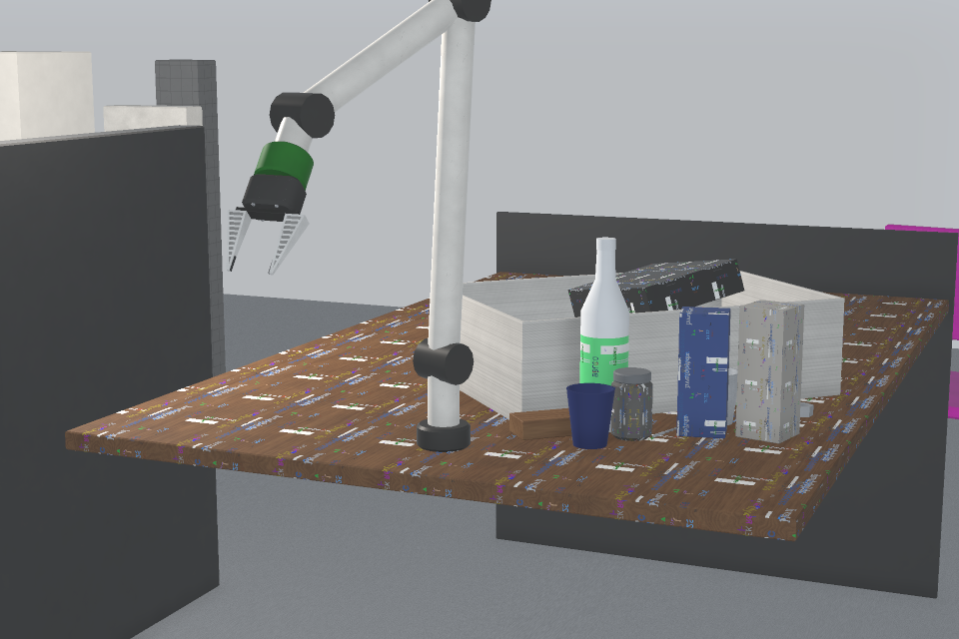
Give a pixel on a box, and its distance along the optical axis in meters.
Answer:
[703,371], 2.315 meters

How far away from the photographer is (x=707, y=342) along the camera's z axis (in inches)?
90.78

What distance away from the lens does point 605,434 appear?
2.27 meters

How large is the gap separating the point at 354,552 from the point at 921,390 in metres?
1.52

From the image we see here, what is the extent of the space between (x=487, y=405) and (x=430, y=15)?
2.280ft

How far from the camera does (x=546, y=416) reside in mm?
2341

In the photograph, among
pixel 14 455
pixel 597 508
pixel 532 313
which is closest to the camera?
pixel 597 508

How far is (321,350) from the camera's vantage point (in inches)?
117.62

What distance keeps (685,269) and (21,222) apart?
1332 millimetres

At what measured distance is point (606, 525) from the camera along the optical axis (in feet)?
13.17

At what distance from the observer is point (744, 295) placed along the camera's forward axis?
287.7 cm

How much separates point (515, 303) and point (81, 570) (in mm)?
1188

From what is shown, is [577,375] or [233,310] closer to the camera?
[577,375]

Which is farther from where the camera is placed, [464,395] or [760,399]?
[464,395]

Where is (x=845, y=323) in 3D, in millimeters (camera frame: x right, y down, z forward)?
(793, 10, 3270)

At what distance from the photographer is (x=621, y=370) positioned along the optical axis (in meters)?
2.32

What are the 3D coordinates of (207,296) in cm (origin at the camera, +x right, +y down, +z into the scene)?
(-65.7, -5.7, 364.3)

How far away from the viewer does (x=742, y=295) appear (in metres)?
2.88
